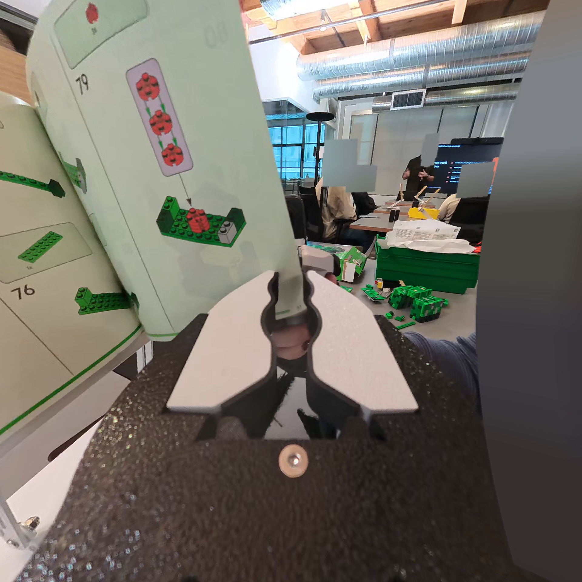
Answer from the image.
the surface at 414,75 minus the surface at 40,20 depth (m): 4.162
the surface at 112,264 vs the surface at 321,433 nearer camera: surface at 112,264
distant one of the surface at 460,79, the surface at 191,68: surface at 460,79
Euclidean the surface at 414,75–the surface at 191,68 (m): 5.994
